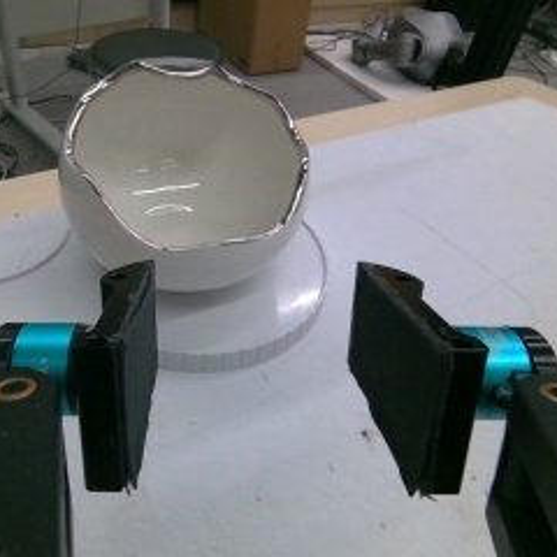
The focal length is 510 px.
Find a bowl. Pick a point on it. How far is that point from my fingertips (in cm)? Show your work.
Where the fingertips would meet: pixel (249, 311), depth ≈ 11.4 cm
Bowl: pixel (186, 175), depth ≈ 32.2 cm
Ahead = object depth − fingertip depth = 32.2 − 11.4 = 20.8 cm
Right of the fingertips ≈ -2.2 cm
Down from the fingertips ≈ -7.3 cm
Distance = √(ahead² + right² + down²) = √(20.8² + (-2.2)² + (-7.3)²) = 22.2 cm
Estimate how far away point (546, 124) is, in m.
0.54
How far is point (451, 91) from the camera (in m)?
0.64
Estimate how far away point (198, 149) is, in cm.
32.4
